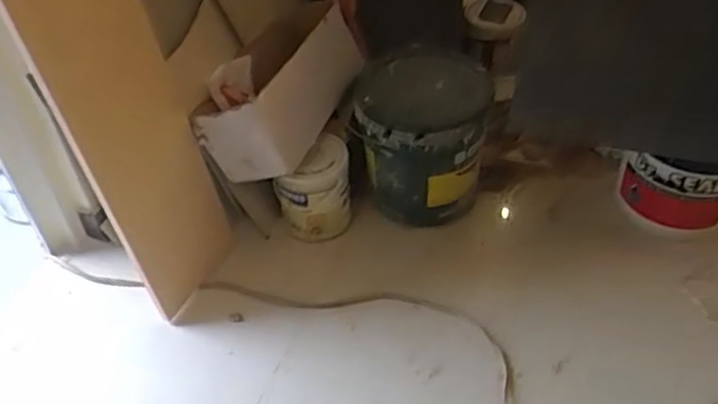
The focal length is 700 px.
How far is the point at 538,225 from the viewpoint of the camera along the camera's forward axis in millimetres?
1672

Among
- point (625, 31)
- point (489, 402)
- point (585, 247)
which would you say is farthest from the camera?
point (585, 247)

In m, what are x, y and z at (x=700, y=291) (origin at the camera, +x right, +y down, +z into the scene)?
(0.735, 0.193, 1.497)

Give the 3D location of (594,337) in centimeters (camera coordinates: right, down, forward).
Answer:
(48.5, 27.8, 143.3)

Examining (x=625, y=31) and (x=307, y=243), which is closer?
(x=625, y=31)

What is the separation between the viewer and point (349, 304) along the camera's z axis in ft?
4.886

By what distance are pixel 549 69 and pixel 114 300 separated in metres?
1.138

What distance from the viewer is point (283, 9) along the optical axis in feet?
5.626

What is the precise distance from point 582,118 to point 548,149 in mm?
132

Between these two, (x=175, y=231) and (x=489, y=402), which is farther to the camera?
(x=175, y=231)

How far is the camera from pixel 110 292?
5.110 ft

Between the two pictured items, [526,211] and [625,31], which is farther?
[526,211]

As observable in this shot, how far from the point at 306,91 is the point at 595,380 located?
0.833 metres

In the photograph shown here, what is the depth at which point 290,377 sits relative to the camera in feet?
4.535

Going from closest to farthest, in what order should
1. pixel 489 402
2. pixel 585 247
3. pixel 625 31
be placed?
pixel 489 402, pixel 625 31, pixel 585 247

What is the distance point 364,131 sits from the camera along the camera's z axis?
4.825 ft

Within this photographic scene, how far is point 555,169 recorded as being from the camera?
173.1 cm

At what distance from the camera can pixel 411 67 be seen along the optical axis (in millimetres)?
1553

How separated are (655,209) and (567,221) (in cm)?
19.9

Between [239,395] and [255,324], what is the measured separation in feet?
0.533

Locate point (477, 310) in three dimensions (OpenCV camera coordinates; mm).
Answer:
(253, 230, 1477)

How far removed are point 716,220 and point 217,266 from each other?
1.102 m

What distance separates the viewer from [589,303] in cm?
150.7
